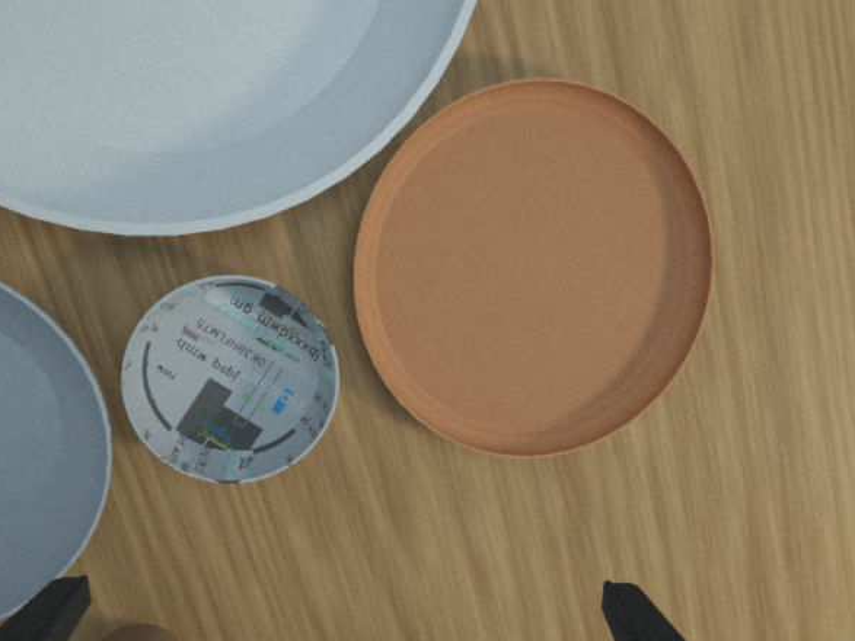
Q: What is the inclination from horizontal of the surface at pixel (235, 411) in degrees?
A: 0°
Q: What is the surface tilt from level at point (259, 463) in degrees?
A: 80°
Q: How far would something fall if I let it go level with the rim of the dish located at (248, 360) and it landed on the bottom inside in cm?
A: 2 cm
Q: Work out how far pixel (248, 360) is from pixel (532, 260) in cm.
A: 12 cm
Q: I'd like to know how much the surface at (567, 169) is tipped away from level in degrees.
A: 0°
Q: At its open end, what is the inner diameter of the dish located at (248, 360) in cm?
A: 7 cm
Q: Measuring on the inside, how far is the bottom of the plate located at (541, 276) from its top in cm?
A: 1 cm
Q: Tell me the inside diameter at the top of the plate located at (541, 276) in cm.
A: 14 cm
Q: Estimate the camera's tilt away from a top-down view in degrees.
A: 15°
